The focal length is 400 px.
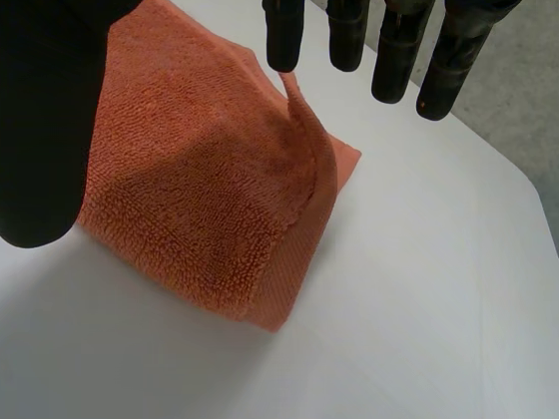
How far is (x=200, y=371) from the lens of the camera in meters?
0.171

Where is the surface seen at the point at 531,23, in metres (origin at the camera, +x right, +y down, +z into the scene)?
(0.343, -0.254, 0.538)

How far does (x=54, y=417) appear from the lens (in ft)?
0.436

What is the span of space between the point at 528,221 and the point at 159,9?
0.488 m

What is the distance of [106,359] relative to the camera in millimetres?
152

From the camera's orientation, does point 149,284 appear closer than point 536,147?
Yes

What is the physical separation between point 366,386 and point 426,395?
4.9cm

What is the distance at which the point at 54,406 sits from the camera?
0.441ft

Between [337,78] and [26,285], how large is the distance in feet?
1.243

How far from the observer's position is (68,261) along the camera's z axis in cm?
16.0

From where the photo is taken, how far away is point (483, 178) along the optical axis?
50.5cm

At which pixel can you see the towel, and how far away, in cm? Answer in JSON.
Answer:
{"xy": [194, 192], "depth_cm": 21.6}

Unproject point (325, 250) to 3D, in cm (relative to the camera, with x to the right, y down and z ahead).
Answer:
(3.0, 2.7, 25.4)

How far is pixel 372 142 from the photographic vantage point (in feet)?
1.256

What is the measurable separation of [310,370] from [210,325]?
5.9 cm

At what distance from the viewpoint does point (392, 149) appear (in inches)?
15.79

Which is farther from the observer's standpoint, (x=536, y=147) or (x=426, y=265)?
(x=536, y=147)

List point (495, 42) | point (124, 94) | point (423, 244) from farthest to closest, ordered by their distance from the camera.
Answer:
point (495, 42) > point (423, 244) > point (124, 94)
